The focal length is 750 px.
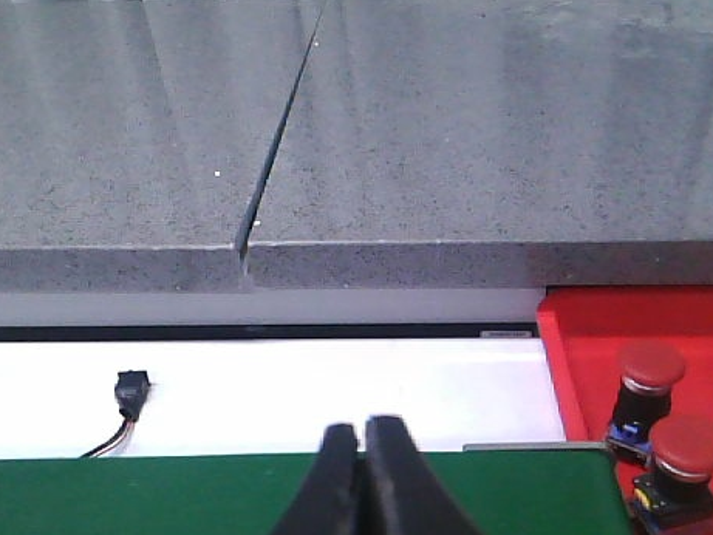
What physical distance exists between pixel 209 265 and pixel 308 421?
0.13 m

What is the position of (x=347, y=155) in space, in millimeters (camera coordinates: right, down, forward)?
(-8, -94, 634)

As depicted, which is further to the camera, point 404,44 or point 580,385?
point 404,44

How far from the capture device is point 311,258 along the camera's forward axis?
0.54 meters

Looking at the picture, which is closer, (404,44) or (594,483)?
(594,483)

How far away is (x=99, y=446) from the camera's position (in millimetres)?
509

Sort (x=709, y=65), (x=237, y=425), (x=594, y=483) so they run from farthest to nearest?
(x=709, y=65)
(x=237, y=425)
(x=594, y=483)

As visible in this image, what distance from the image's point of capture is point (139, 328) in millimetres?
605

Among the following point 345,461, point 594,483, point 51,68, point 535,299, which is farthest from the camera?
point 51,68

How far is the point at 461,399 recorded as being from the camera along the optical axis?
528 millimetres

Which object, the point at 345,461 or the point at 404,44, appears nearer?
the point at 345,461

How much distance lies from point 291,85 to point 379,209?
26.4 centimetres

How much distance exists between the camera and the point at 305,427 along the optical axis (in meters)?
0.52

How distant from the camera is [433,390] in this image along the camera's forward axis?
21.14 inches

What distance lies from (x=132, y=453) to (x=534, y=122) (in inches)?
16.67

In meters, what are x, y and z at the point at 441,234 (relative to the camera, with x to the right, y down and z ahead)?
(0.059, -0.023, 0.526)

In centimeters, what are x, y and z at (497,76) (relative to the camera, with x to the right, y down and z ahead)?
(14.0, -19.0, 75.3)

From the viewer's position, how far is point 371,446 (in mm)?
103

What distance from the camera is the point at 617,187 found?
0.56 meters

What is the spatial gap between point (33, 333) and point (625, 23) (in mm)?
691

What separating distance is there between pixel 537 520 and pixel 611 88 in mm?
478

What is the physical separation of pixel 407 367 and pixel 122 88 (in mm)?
440

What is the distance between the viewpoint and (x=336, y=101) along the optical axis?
0.73 m
